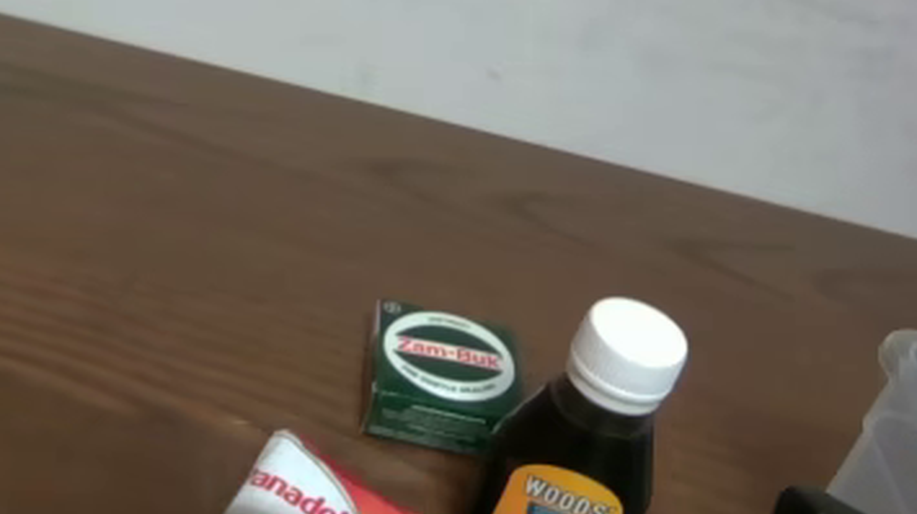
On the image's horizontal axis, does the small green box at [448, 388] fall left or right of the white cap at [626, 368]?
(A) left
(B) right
A
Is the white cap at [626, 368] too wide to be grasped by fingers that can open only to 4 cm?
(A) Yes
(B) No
B
